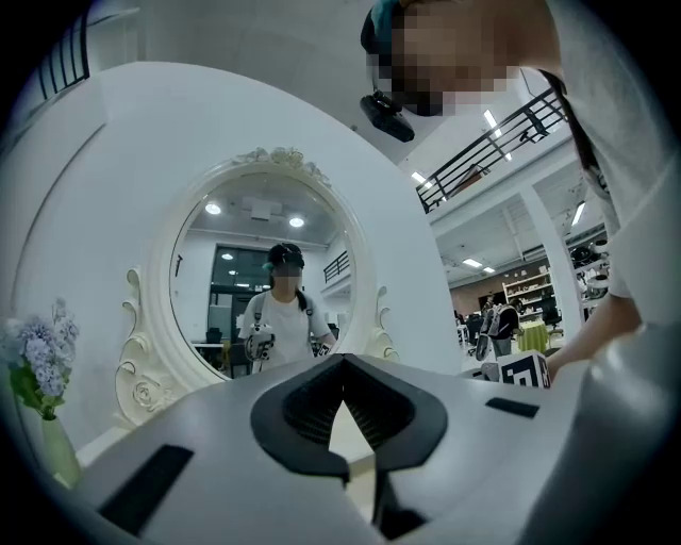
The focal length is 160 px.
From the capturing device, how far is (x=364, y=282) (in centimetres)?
42.7

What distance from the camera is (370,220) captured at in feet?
1.743

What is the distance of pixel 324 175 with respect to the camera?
0.466 m

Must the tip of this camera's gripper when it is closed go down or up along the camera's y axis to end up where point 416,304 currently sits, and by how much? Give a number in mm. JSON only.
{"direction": "down", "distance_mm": 57}

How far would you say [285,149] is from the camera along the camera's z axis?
0.409 metres

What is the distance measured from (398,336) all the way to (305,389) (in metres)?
0.430

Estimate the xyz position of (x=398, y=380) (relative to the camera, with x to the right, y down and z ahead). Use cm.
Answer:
(2.7, 5.0, 6.4)

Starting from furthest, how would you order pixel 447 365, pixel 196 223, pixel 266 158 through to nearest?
pixel 447 365 > pixel 266 158 > pixel 196 223

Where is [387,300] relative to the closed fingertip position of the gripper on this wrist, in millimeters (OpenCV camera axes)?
(130, 27, 341)

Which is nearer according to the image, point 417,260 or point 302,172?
point 302,172

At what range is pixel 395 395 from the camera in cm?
5.6

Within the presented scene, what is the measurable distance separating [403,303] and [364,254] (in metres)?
0.203

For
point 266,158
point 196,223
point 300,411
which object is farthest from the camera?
point 266,158

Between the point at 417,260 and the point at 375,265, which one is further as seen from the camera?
the point at 417,260

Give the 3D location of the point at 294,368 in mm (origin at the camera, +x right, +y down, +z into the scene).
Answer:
(-26, 55, 82)

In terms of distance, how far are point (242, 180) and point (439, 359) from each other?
88.1cm

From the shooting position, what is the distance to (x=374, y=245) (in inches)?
19.49

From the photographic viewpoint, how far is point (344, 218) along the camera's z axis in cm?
47.5

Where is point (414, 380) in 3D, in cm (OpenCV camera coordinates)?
(3.5, 5.0, 6.3)

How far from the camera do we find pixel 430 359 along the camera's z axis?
476 millimetres

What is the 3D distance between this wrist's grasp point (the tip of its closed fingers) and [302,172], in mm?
509

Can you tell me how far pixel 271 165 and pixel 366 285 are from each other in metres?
0.445

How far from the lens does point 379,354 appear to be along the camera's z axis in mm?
379

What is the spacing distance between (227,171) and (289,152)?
7.75 inches

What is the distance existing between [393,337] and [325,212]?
427 mm

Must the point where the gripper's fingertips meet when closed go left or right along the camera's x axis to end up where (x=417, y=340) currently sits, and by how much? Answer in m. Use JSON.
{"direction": "right", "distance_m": 0.243}
